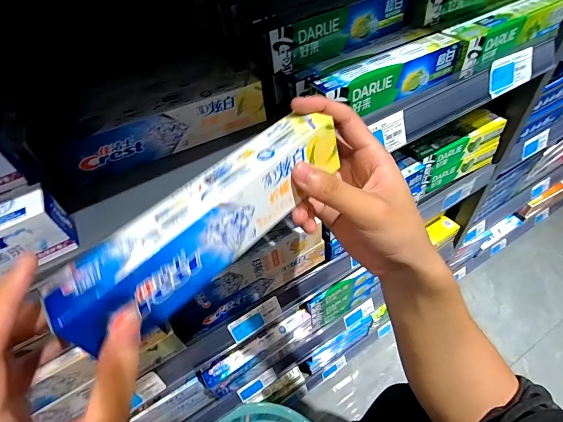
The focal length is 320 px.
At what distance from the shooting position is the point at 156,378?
42.2 cm

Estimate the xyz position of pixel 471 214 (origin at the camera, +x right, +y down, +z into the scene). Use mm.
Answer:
(441, 7, 746)

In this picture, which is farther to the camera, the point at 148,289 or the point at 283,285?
the point at 283,285

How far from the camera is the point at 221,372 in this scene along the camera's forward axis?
0.556 metres

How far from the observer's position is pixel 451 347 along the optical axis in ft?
1.027

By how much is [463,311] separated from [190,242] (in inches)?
10.22

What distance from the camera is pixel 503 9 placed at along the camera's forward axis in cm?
41.0

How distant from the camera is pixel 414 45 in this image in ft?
1.206

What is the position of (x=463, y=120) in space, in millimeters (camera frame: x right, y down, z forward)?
(320, -159, 564)

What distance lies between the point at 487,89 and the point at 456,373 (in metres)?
0.353

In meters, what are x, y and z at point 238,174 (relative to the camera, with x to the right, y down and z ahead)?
(-0.029, -0.025, 0.214)

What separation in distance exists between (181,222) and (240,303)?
28.1 centimetres

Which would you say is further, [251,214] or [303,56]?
[303,56]

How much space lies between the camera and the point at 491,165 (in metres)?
0.625

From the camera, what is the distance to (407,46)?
0.369 meters

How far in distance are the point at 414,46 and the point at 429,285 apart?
0.890ft

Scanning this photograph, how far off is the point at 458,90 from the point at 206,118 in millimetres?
312

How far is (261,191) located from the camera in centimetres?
21.7

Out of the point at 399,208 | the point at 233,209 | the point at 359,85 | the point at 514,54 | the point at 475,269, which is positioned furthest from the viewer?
the point at 475,269

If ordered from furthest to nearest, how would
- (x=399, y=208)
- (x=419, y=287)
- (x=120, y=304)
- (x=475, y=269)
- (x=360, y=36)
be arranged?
(x=475, y=269)
(x=360, y=36)
(x=419, y=287)
(x=399, y=208)
(x=120, y=304)

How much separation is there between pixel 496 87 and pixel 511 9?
0.306ft

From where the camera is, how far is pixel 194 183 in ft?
0.717
